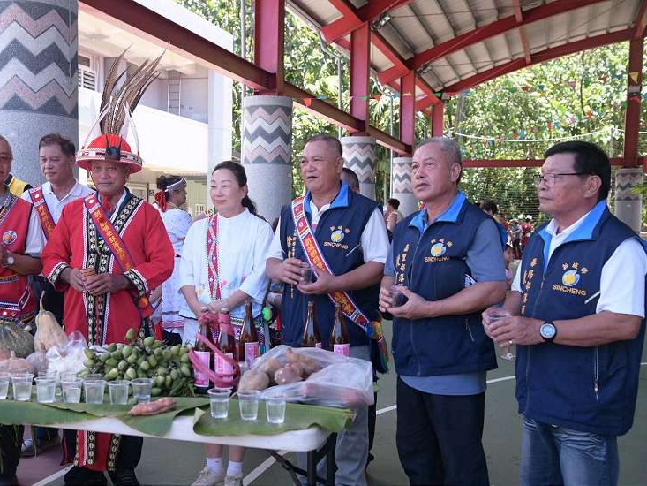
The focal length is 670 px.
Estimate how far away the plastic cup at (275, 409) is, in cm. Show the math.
Edge pixels: (275, 396), (275, 424)
Actual size: about 8.5 cm
Apparent size = 424 - 396 = 28 px
Distance from the camera = focal length * actual size / apparent size = 670 * 8.5 / 28 = 203.4 cm
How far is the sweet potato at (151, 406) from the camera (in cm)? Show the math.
Edge pixels: (128, 413), (175, 402)
Actual size: about 15.9 cm
Apparent size = sqrt((175 - 128)^2 + (413 - 402)^2) = 48 px
Distance from the camera = focal length * actual size / apparent size = 670 * 15.9 / 48 = 221.9 cm
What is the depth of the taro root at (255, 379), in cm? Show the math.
Edge pixels: (239, 382), (270, 382)
Actual size: about 10.6 cm
Apparent size = 270 - 239 = 31 px
Distance from the camera = focal length * actual size / apparent size = 670 * 10.6 / 31 = 229.1 cm
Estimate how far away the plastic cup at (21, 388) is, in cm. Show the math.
Edge pixels: (22, 373), (22, 401)
Actual size: about 9.4 cm
Apparent size = 401 - 373 = 28 px
Distance from the camera = focal length * actual size / apparent size = 670 * 9.4 / 28 = 224.9 cm
